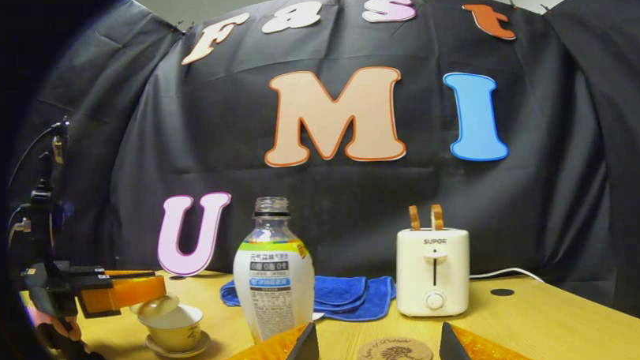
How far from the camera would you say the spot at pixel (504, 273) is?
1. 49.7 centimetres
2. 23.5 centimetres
1
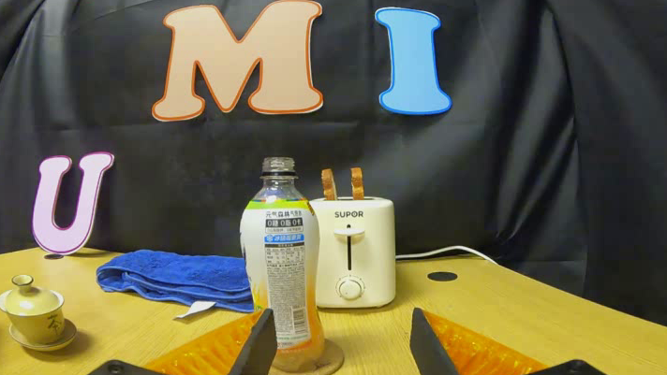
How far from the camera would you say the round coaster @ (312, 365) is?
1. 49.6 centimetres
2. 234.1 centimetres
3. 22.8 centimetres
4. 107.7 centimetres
3
